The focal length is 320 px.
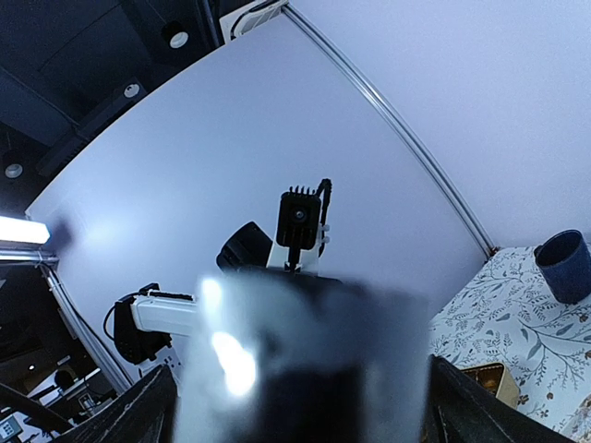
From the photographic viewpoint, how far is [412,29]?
1.757ft

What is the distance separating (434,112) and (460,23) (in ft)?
0.824

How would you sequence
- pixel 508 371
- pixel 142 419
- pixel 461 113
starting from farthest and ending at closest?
pixel 461 113
pixel 508 371
pixel 142 419

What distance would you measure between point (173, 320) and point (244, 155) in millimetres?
474

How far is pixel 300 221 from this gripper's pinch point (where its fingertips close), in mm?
191

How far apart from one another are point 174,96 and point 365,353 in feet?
2.897

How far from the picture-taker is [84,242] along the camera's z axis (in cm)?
72.9

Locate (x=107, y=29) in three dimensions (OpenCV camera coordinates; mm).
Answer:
(-1525, -1525, 1900)

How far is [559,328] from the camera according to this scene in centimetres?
33.2

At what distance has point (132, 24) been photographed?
203.1cm

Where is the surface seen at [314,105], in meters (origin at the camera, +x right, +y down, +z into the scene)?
(0.047, -0.304, 0.807)

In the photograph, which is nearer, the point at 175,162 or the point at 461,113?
the point at 461,113

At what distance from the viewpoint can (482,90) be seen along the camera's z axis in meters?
0.487

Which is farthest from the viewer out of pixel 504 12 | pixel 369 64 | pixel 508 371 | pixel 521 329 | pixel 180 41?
pixel 180 41

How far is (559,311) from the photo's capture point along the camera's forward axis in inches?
14.13

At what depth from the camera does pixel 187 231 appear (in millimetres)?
750

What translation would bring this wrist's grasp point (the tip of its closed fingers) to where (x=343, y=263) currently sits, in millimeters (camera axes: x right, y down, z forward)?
(114, 56, 667)

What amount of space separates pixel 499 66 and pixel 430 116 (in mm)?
265

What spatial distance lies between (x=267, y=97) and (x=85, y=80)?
239.3 cm

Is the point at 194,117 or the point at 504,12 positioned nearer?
the point at 504,12

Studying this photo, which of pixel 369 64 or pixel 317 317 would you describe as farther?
pixel 369 64

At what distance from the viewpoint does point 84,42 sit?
1836 millimetres

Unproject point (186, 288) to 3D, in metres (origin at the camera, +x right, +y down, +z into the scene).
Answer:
(-0.271, 0.171, 0.733)

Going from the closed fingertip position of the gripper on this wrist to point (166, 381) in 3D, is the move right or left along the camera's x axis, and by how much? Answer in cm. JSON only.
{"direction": "left", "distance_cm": 4.3}

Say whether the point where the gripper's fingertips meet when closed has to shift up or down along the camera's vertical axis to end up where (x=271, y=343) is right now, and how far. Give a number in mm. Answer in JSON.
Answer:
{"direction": "up", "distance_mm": 20}

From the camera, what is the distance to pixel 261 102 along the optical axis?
0.800 meters

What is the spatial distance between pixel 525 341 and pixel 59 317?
117.4 cm
